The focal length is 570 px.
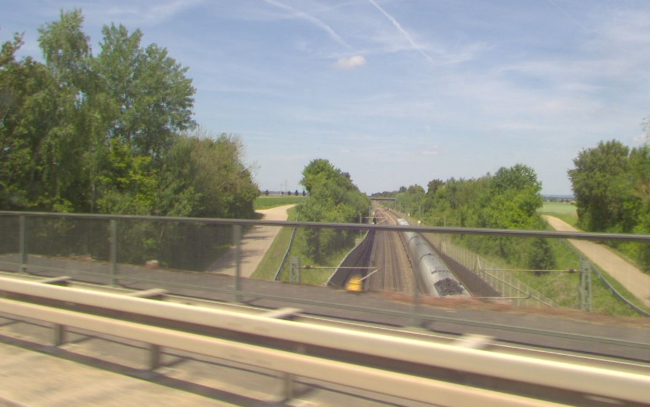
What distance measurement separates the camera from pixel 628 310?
31153mm

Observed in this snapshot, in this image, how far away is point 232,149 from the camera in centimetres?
6668

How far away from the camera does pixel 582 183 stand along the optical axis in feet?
197

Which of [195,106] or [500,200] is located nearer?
[195,106]

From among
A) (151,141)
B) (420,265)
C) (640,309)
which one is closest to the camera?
(420,265)

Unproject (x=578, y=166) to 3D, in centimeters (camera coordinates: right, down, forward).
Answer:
(2839, -405, 6244)

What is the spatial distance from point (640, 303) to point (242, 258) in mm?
32668

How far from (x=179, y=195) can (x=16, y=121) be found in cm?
1922

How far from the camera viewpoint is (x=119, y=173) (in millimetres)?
40569

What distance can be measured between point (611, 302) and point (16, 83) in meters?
33.3

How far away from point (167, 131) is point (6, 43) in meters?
19.8

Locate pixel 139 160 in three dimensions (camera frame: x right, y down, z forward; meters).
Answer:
(-12.92, -2.94, 40.96)

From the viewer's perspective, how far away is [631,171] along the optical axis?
185 ft

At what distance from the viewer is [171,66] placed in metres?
46.8

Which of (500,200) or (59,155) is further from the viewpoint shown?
(500,200)

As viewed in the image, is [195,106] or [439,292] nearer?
[439,292]

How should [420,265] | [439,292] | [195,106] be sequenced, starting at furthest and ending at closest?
[195,106]
[439,292]
[420,265]

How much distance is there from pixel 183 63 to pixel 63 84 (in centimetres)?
2174

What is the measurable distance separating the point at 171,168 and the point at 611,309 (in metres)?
32.4

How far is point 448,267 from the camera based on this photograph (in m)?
5.52

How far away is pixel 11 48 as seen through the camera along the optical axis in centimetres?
2615

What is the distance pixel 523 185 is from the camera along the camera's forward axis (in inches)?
3068

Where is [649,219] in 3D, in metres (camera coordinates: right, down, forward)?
(25.06, 1.18, 42.74)
